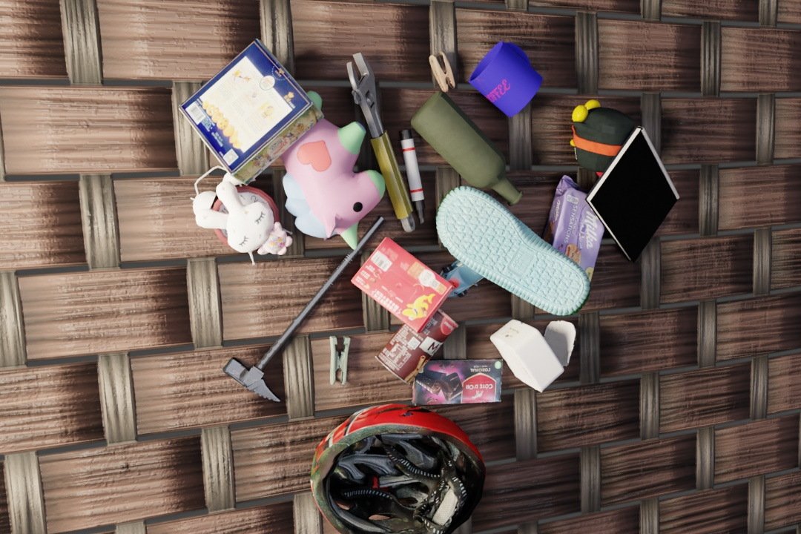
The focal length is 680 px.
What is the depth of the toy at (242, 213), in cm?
92.9
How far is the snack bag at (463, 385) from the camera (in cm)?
112.0
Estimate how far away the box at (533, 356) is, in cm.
111.4
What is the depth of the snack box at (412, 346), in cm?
106.0
